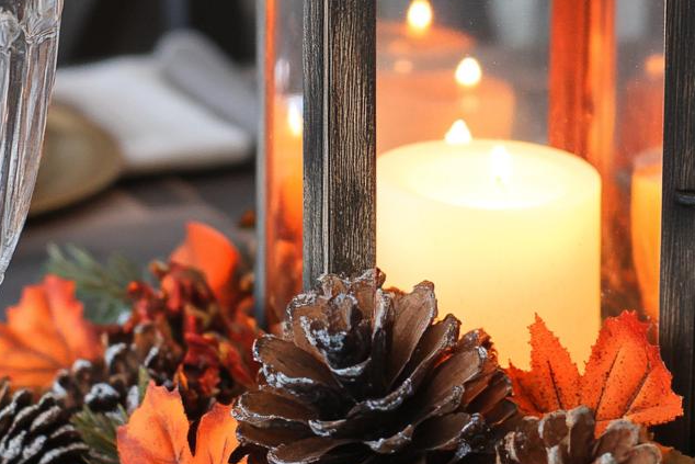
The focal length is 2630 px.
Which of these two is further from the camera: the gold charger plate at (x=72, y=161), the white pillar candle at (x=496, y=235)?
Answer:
the gold charger plate
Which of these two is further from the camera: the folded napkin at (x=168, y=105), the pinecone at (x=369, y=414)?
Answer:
the folded napkin
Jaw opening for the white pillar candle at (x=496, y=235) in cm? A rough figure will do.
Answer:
about 6 centimetres
